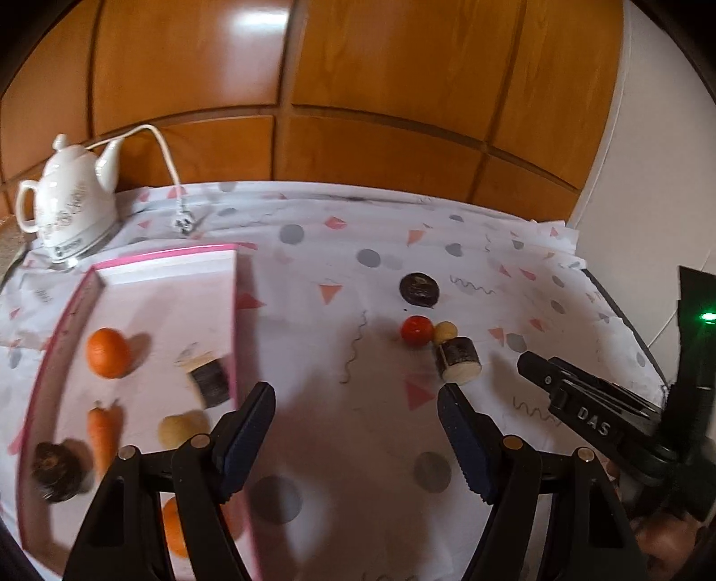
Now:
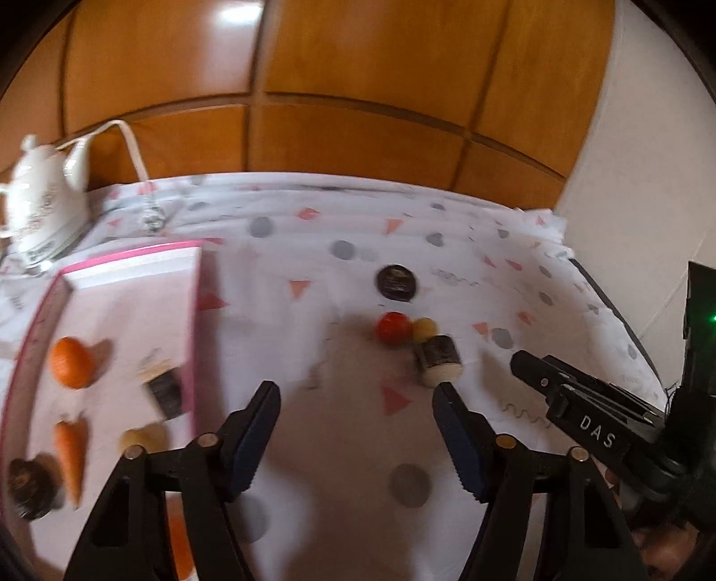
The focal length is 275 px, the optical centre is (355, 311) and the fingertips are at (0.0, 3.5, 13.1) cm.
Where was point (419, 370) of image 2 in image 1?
[440, 368]
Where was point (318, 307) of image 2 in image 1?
[347, 310]
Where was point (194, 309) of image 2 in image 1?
[232, 308]
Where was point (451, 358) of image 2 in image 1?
[470, 357]
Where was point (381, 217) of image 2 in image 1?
[404, 227]
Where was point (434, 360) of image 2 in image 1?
[454, 359]
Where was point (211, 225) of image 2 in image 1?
[242, 230]
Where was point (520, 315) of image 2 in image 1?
[533, 322]
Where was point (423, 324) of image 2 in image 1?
[444, 327]
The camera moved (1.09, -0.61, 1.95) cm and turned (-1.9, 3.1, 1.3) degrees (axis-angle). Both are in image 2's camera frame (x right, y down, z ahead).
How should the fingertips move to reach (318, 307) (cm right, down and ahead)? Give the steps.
In image 1: (347, 310)
Lens distortion: small
With the camera's turn undone = (347, 310) rotated by (1.9, -3.1, -1.3) degrees = (332, 301)
Shift in x = 332 - 318 = 14 px
Pixels from centre = 332 - 355 = -23 px
Depth = (focal length * move right - pixels from centre * move ahead) / shift = (275 * 1.09 - (-23) * 1.95) / 14 = (299.75 - (-44.85)) / 14 = 344.6 / 14 = 24.6 cm
Right of the camera = (x - centre x) * depth / focal length = (318 - 355) * 24.6 / 275 = -3.3 cm
Down from the camera = (y - centre y) * depth / focal length = (307 - 311) * 24.6 / 275 = -0.4 cm
From the fingertips = (right, down, depth) - fingertips = (-3.3, -0.4, 24.6) - (0.0, 3.5, 13.1) = (-3.3, -3.9, 11.5) cm
Between the fingers? no
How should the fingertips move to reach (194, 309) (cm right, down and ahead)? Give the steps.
In image 1: (232, 308)
Lens distortion: too large to triangulate
Depth by eye ≈ 17.9 cm
Right of the camera ≈ -11.9 cm
Down from the camera ≈ -0.1 cm
From the fingertips = (right, down, depth) - fingertips = (-11.9, -0.1, 17.9) - (0.0, 3.5, 13.1) = (-11.9, -3.6, 4.8) cm
Between the fingers? no
